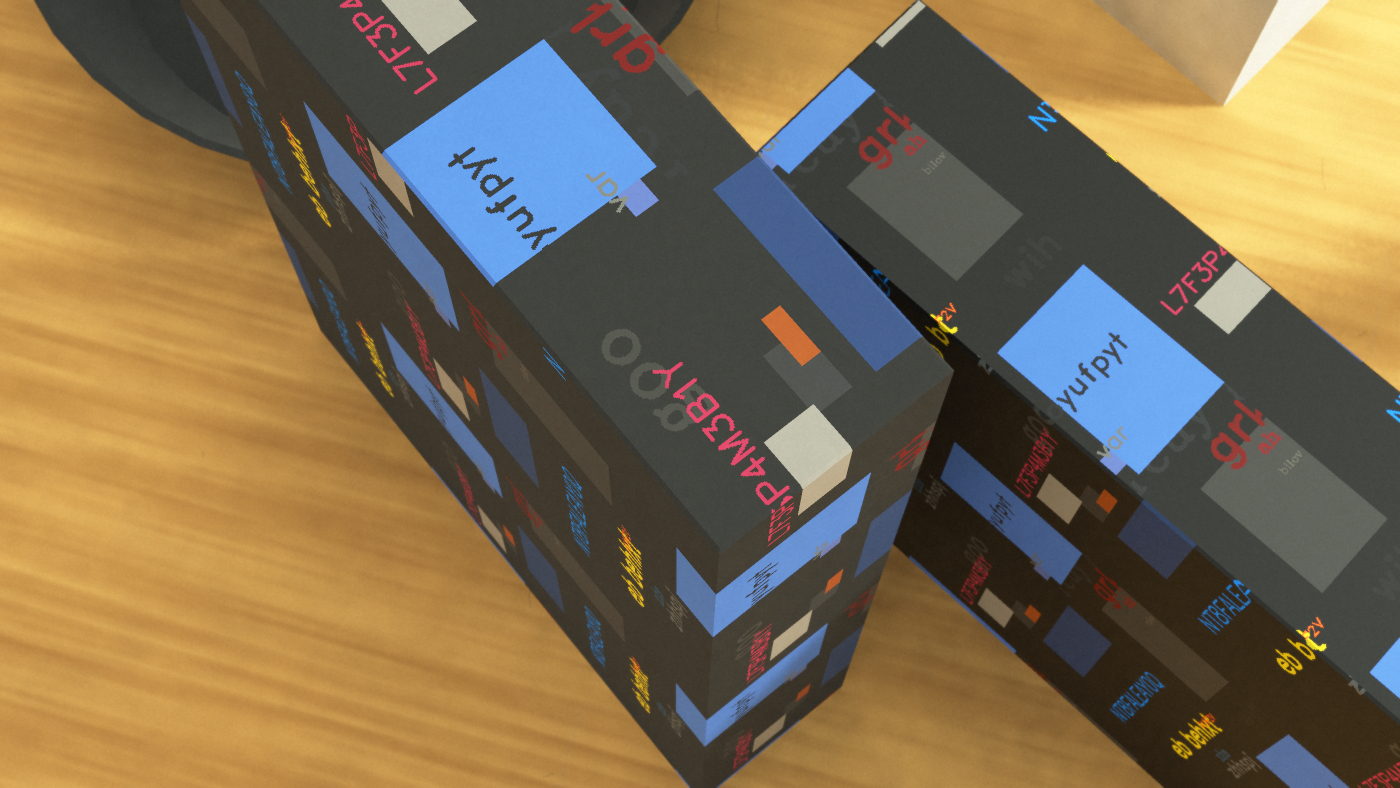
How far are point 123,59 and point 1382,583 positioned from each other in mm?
424

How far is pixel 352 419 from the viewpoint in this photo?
2.199ft

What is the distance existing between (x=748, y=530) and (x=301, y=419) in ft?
1.068

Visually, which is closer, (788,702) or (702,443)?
(702,443)

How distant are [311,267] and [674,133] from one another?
0.222 metres

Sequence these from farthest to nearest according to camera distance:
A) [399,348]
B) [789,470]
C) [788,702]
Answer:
[788,702] > [399,348] > [789,470]

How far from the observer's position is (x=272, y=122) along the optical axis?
486 mm

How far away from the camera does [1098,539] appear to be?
52.4 cm

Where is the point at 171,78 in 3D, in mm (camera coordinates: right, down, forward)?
(-175, -104, 701)

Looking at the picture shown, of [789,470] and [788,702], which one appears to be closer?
[789,470]

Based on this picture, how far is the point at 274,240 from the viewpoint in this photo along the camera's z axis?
69.1 centimetres

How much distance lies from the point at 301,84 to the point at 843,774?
0.987 feet

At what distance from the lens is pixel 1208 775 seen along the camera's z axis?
0.594m

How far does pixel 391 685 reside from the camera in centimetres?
64.2

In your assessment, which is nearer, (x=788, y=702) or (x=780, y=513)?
(x=780, y=513)

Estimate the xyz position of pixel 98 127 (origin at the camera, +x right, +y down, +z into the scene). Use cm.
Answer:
(-20.0, -8.9, 70.4)

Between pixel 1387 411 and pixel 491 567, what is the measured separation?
11.05 inches

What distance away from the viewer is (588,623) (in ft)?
1.915

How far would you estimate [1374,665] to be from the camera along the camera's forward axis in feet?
1.553

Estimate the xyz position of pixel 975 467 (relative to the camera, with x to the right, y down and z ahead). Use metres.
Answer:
(0.072, 0.019, 0.552)

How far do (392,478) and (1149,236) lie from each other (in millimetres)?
265

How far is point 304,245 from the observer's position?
0.578 metres

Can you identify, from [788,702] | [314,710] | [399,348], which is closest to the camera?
[399,348]
